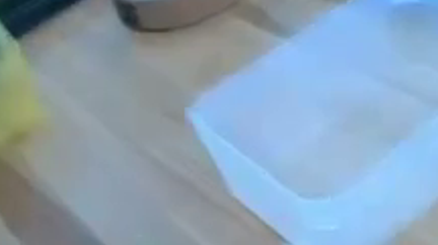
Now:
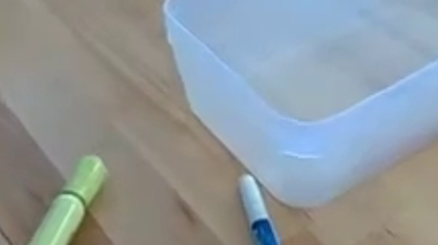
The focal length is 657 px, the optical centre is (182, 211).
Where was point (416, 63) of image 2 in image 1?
[433, 116]
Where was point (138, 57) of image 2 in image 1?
[182, 153]
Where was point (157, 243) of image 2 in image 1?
out of view
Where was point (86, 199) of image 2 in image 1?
out of view
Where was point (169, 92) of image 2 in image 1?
[212, 180]
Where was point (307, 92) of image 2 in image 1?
[334, 160]
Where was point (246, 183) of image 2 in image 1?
out of view
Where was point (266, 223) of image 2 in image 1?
out of view
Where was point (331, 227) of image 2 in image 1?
out of view
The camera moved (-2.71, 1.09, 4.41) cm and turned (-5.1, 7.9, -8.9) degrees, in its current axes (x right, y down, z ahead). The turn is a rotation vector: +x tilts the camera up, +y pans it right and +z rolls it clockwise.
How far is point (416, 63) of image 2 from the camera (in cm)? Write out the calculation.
Same point in image 1: (433, 116)
Lens distortion: small
Without the rotation = (433, 116) rotated by (5.1, -7.9, 8.9) degrees = (352, 93)
Parallax in x = 352 - 416 = -64 px
Pixels from centre = 352 - 182 = 170 px
Depth = (focal length × move right - pixels from centre × move ahead) / parallax = (657 × (-2.71) - 170 × 4.41) / (-64) = (-1780.47 - 749.7) / (-64) = -2530.17 / (-64) = 39.5 cm
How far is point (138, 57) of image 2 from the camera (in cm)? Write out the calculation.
Same point in image 1: (182, 153)
Lens distortion: small
Without the rotation = (182, 153) rotated by (5.1, -7.9, 8.9) degrees = (104, 86)
Parallax in x = 104 - 138 = -34 px
Pixels from centre = 104 - 182 = -78 px
Depth = (focal length × move right - pixels from centre × move ahead) / parallax = (657 × (-2.71) - (-78) × 4.41) / (-34) = (-1780.47 - (-343.98)) / (-34) = -1436.49 / (-34) = 42.2 cm
